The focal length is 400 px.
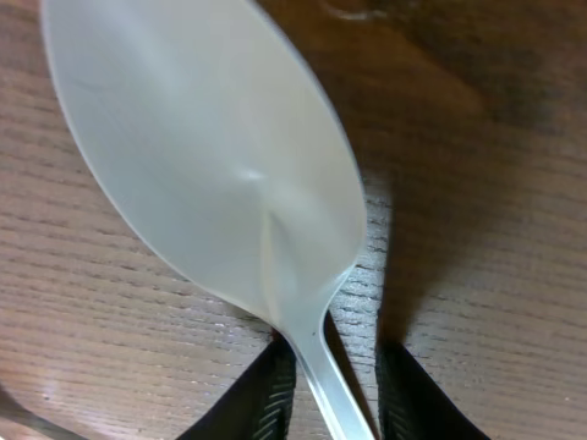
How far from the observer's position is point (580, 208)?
0.225ft

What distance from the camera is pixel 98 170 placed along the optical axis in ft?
0.233

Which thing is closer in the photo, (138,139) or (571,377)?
(138,139)

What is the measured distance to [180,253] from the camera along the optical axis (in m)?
0.080

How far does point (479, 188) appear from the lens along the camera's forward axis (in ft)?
0.224

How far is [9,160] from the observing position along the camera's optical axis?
0.241 ft

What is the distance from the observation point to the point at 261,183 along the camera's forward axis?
0.227ft

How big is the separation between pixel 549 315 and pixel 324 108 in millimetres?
69

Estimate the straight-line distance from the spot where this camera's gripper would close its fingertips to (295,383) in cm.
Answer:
1.1

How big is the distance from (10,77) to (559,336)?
119 millimetres

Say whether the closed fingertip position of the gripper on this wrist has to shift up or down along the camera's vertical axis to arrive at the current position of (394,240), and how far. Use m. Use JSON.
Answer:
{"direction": "up", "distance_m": 0.030}

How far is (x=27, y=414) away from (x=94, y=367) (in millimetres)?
34

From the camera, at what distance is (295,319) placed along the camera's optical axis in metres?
0.087

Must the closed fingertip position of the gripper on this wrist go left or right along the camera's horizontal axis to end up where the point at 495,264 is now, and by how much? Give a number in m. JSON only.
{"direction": "right", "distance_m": 0.033}

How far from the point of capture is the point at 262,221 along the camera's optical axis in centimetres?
7.4

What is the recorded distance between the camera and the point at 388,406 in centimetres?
7.5

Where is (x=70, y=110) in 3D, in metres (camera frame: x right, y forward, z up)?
(-0.035, 0.066, 0.017)

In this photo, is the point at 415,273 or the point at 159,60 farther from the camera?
the point at 415,273

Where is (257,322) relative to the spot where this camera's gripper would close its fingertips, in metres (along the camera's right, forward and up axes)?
(-0.016, -0.004, 0.011)

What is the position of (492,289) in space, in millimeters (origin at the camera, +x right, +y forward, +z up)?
(42, 81, -15)

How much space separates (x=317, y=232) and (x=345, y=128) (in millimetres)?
20

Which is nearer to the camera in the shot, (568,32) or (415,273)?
(568,32)

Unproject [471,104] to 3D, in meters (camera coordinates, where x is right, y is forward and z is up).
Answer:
(0.028, 0.060, 0.018)

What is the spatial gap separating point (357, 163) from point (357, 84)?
13mm

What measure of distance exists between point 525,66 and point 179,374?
102 mm
